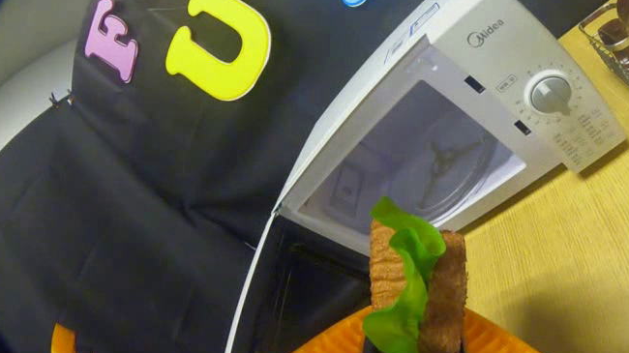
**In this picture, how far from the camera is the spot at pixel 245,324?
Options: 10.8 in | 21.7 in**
10.8 in

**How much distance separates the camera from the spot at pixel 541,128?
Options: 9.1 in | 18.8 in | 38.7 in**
9.1 in

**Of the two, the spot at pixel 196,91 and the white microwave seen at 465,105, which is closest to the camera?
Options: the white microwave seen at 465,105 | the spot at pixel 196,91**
the white microwave seen at 465,105

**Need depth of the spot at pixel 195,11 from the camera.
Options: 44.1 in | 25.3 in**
25.3 in

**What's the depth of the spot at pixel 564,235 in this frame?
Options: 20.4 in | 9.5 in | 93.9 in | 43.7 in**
9.5 in

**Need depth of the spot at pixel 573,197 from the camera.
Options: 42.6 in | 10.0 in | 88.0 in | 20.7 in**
10.0 in

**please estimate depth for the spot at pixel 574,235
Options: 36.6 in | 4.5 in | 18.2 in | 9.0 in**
9.0 in

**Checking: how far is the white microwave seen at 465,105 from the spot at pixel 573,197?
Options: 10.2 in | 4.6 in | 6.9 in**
6.9 in

